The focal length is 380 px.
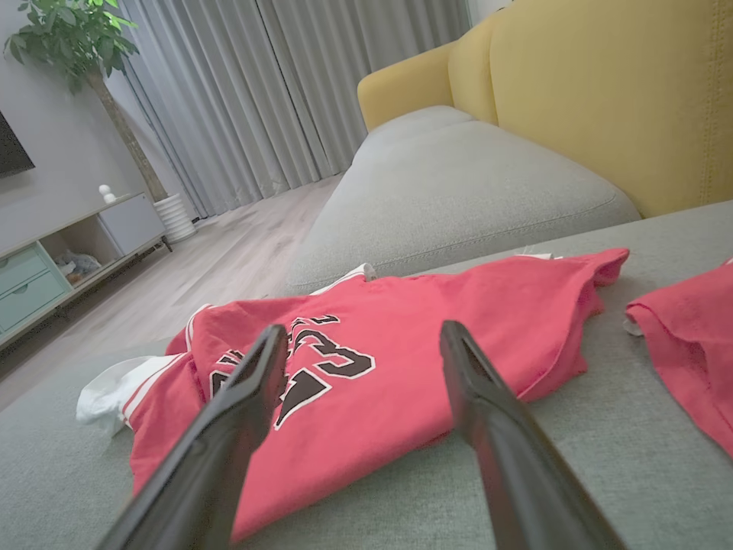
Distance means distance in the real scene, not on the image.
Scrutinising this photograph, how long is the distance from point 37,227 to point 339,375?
9.543 ft

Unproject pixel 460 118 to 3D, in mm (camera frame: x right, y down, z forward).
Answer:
(381, -634, 1600)

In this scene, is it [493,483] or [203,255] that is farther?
[203,255]

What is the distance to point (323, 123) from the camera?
351.5cm

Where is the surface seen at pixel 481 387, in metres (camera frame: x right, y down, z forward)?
(0.024, 0.024, 0.079)

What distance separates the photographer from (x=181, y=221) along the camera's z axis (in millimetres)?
3187

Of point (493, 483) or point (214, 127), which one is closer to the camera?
point (493, 483)

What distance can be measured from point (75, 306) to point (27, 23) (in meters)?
2.016

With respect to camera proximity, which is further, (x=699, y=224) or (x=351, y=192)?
(x=351, y=192)

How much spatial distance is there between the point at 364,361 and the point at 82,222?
9.326 feet

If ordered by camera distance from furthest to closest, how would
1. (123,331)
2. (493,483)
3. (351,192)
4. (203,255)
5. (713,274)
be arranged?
(203,255) > (123,331) > (351,192) > (713,274) > (493,483)

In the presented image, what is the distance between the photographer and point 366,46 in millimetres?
3245

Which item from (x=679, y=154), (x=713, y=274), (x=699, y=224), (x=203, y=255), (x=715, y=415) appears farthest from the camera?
(x=203, y=255)

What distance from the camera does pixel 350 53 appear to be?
3.274 m

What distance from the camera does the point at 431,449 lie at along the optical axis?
0.191 m

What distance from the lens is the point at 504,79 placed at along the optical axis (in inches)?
48.03

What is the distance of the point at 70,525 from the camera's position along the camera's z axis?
22.3 cm

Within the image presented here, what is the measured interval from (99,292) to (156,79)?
6.745 feet

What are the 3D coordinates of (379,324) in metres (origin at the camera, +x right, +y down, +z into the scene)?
(0.011, 0.042, 0.317)

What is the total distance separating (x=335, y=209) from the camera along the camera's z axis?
0.848 metres

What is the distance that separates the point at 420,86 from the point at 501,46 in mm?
1445

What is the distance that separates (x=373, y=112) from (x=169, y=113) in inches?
82.57

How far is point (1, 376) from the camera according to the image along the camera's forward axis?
169.4 cm
